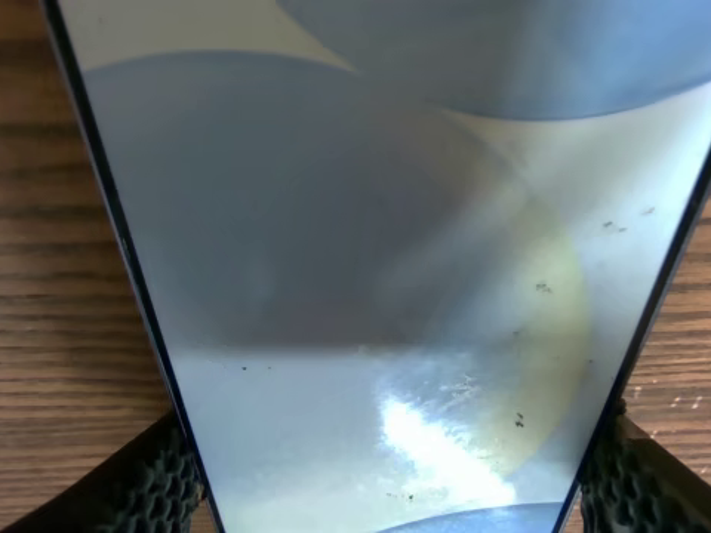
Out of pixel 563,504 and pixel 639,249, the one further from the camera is pixel 563,504.
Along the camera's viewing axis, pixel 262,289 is 7 cm out.
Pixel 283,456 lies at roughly 9 cm from the camera.
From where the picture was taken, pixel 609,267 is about 7 cm away.
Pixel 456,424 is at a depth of 8 cm.
